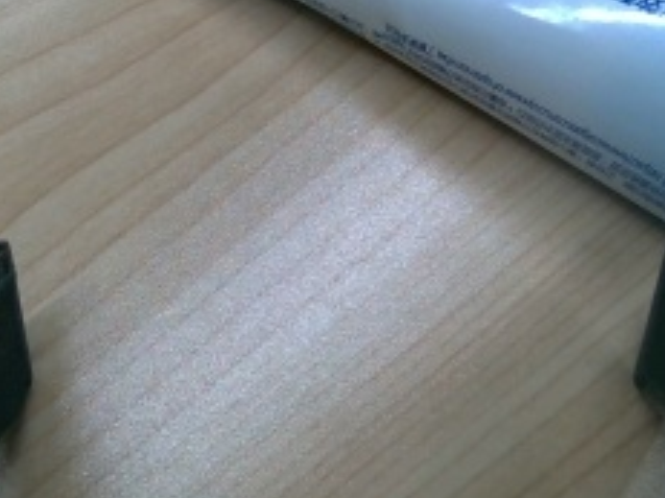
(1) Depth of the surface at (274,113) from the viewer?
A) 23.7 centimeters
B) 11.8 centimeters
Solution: B
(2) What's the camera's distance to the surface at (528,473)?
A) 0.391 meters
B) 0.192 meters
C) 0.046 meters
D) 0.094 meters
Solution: D
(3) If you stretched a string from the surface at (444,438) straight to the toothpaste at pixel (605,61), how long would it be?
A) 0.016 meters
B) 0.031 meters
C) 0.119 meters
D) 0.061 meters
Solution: D
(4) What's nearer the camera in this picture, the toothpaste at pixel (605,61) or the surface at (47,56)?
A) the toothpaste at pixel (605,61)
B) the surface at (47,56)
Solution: A
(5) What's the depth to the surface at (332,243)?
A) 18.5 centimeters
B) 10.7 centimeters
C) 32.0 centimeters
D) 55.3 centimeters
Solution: B
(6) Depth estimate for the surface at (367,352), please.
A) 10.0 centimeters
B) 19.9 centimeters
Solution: A
